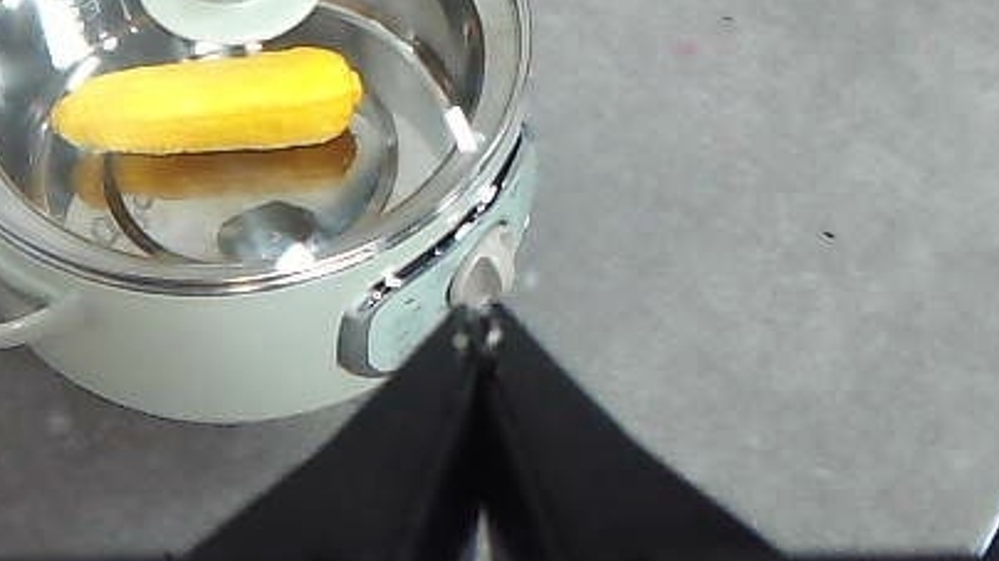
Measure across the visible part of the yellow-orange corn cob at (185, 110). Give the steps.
Actual span: about 13.6 cm
Endpoints: (52, 126), (362, 90)
Span in pixels = sqrt((362 - 52)^2 + (126 - 90)^2) = 312 px
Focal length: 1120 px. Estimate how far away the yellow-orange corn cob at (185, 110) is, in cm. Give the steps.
Distance from the camera = focal length * actual span / span in pixels = 1120 * 13.6 / 312 = 48.8 cm
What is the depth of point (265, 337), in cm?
41.0
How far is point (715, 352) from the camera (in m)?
0.530
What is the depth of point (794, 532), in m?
0.482
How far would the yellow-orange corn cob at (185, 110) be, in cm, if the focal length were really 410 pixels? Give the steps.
Distance from the camera = focal length * actual span / span in pixels = 410 * 13.6 / 312 = 17.9 cm
